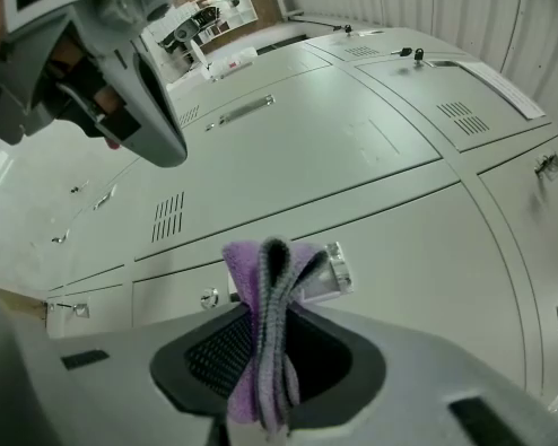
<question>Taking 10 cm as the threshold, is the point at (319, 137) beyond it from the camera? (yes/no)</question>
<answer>Yes.</answer>
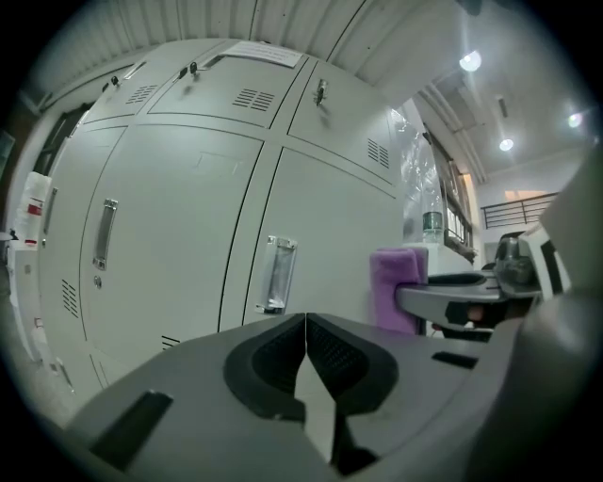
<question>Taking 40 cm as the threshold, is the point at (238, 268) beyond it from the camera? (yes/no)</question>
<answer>No.</answer>
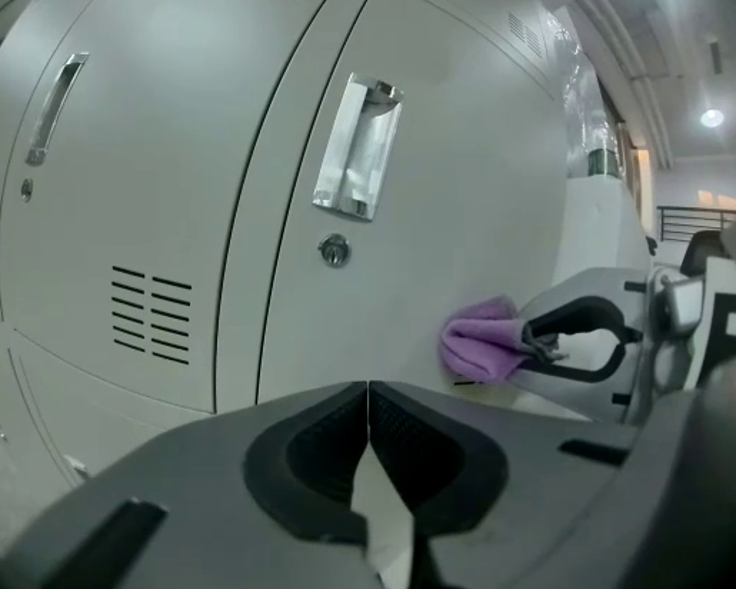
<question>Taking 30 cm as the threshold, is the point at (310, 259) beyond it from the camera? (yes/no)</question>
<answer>No.</answer>
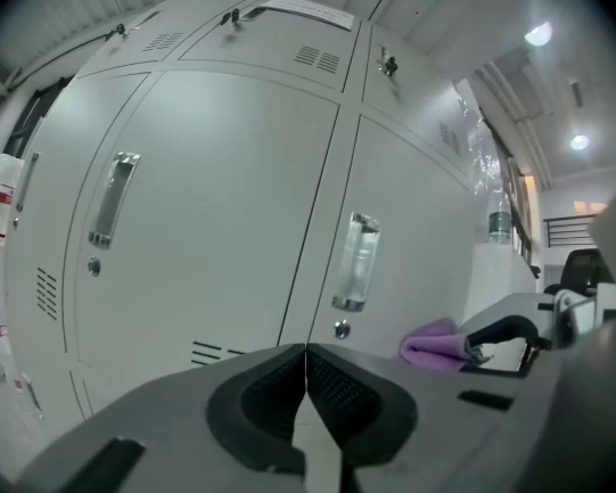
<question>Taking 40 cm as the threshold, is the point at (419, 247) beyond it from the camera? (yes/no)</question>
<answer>No.</answer>
